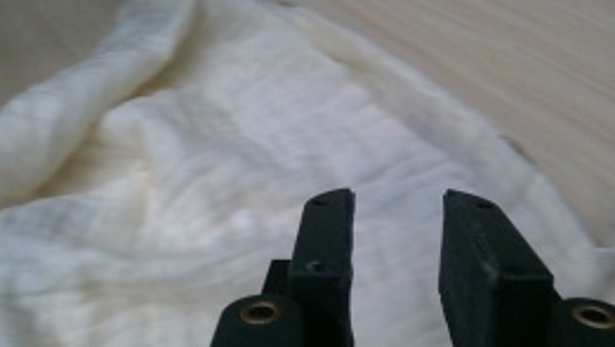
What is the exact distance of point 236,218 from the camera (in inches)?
7.77

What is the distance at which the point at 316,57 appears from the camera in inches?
9.51

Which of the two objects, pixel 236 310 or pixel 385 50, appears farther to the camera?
pixel 385 50

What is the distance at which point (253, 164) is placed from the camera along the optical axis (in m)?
0.211

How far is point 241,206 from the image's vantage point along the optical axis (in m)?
0.200

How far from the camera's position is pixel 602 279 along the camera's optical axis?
0.160m

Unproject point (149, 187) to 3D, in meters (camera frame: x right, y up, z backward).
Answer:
(-0.063, -0.006, -0.213)

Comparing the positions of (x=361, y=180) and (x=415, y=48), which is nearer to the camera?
(x=361, y=180)

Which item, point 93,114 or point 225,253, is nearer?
point 225,253

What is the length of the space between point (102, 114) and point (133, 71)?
0.97 inches

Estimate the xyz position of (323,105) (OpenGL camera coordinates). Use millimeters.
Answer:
(8, 29, -224)

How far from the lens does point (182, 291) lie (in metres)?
0.183

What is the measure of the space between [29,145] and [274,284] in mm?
171

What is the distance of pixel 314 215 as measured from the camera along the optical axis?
3.48 inches

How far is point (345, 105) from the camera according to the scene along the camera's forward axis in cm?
22.2

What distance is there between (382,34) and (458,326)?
0.603 feet

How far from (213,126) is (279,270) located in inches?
5.92

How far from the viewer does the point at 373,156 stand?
0.204 metres

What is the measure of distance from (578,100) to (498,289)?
0.166 m

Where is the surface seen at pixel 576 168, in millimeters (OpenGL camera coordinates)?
(101, 2, -185)

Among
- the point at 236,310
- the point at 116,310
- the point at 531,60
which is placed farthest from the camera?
the point at 531,60

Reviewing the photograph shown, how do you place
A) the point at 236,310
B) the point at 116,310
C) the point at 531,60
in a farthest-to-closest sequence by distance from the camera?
the point at 531,60 → the point at 116,310 → the point at 236,310
